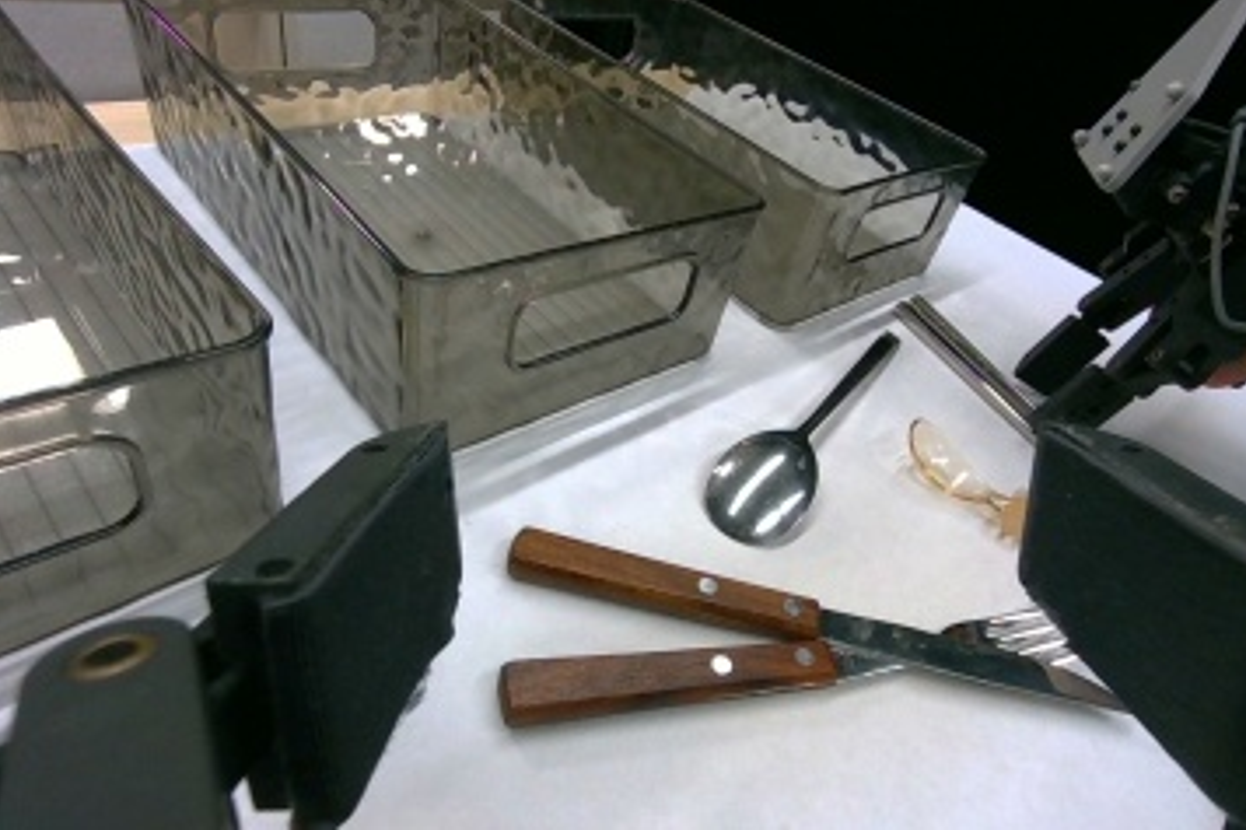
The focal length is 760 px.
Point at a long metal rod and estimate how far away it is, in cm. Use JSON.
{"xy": [915, 313], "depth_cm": 41.0}
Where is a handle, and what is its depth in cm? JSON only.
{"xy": [551, 688], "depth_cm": 20.0}
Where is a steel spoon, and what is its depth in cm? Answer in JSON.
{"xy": [761, 478], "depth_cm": 27.9}
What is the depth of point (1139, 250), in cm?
34.7
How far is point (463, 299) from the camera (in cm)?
22.1
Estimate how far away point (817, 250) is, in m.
0.349
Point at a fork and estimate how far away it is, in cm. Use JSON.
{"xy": [1020, 628], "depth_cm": 26.6}
